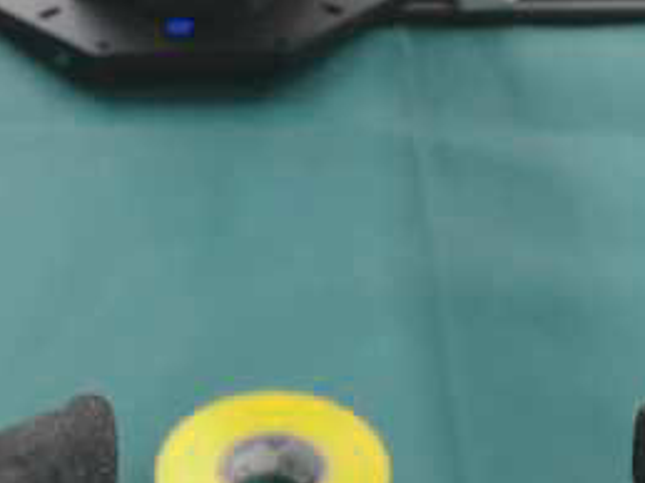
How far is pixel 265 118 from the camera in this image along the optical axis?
2.324 ft

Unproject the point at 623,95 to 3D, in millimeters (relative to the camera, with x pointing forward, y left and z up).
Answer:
(728, -138, 67)

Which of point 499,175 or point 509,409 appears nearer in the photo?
point 509,409

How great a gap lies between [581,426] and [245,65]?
254 millimetres

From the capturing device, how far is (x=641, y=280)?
2.039 feet

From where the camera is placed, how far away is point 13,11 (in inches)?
28.97

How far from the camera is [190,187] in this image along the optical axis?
0.666m

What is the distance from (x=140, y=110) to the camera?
712mm

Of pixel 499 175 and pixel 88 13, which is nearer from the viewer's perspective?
pixel 499 175

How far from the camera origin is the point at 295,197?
660 mm

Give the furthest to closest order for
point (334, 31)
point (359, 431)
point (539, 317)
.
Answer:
1. point (334, 31)
2. point (539, 317)
3. point (359, 431)

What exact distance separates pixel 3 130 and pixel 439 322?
0.222 m

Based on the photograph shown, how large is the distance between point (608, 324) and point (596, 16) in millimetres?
227

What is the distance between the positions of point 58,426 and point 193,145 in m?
0.546

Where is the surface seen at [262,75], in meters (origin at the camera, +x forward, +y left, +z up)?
(0.729, 0.027, 0.075)

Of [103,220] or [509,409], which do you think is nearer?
[509,409]

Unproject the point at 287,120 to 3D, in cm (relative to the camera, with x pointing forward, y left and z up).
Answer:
(70.7, 1.5, 5.3)

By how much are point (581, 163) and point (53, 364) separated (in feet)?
0.821

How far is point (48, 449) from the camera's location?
14.0cm

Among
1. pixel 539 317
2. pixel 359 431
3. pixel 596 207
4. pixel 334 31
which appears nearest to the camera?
pixel 359 431

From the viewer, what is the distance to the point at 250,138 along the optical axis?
697 millimetres

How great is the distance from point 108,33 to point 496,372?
0.258 meters

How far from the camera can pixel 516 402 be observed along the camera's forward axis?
561 millimetres
